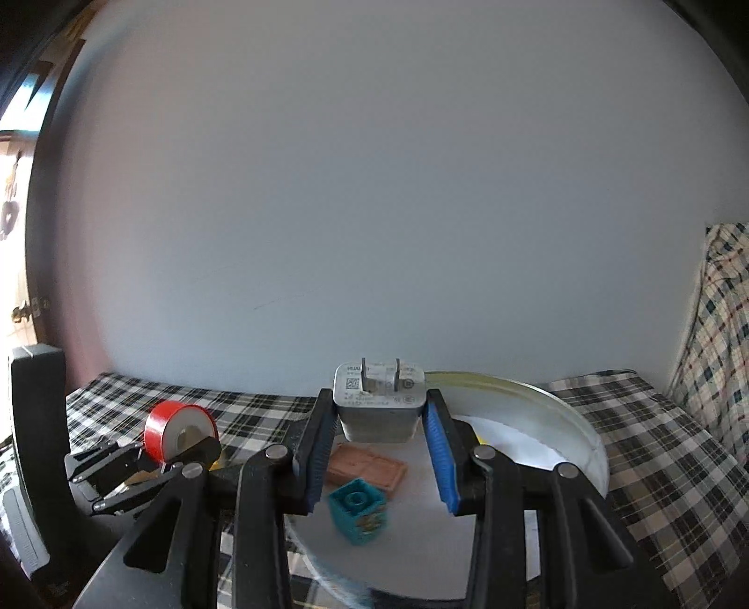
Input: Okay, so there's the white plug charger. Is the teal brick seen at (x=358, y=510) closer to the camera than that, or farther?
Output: farther
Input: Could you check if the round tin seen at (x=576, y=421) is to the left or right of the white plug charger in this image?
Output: right
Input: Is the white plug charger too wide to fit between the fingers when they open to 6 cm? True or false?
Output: false
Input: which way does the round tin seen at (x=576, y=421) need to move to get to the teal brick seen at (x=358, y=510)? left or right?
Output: left
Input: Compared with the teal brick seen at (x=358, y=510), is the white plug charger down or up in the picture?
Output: up
